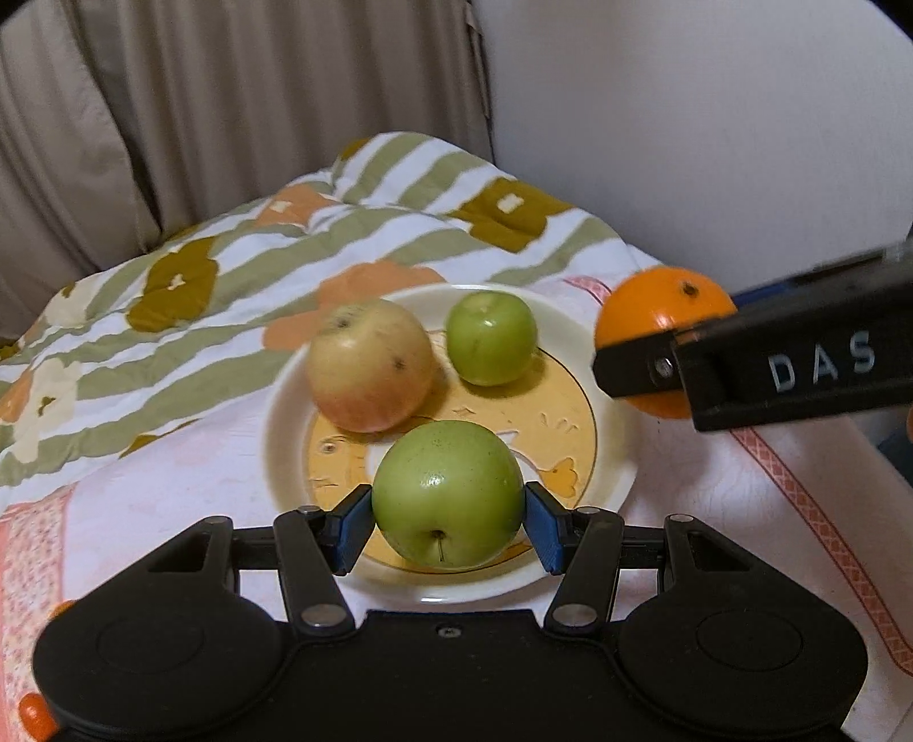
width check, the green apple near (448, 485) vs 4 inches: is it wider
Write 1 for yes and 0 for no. 0
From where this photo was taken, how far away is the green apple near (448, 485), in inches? That's 5 inches.
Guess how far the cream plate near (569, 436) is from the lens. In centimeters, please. Maybe 22 centimeters.
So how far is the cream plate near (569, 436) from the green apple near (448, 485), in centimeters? Just about 12 centimeters.
